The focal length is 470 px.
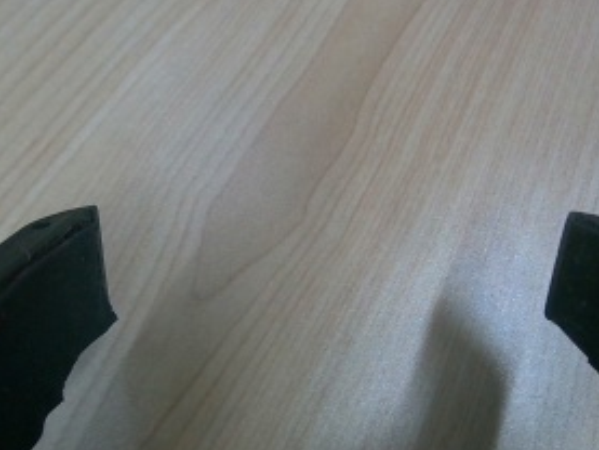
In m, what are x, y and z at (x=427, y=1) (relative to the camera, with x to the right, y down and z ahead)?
(0.043, -0.075, 0.157)

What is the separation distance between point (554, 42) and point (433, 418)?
0.406 ft

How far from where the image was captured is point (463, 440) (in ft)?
0.341

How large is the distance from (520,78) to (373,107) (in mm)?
48

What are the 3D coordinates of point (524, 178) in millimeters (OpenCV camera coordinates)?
(62, -13, 131)

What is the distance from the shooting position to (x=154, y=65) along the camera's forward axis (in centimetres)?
14.0

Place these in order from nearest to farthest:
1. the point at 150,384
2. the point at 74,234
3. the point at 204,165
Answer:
1. the point at 74,234
2. the point at 150,384
3. the point at 204,165

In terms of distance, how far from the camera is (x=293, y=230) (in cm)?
12.1

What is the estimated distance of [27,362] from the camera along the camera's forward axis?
0.068m

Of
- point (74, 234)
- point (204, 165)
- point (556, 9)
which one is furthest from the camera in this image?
point (556, 9)

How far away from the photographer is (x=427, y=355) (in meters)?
0.110

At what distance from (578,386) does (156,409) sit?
95 millimetres

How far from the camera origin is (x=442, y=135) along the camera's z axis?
0.135m

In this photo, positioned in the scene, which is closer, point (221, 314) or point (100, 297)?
point (100, 297)

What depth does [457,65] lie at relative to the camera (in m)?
0.146

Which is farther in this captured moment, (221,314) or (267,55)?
(267,55)

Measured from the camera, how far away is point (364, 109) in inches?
5.41

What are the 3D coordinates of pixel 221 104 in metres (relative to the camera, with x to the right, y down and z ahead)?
(-0.023, -0.035, 0.136)

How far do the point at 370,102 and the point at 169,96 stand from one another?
5.9 centimetres

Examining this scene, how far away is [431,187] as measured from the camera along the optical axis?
12.8cm

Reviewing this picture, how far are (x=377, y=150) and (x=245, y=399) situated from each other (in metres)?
0.074

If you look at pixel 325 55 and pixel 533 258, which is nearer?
pixel 533 258
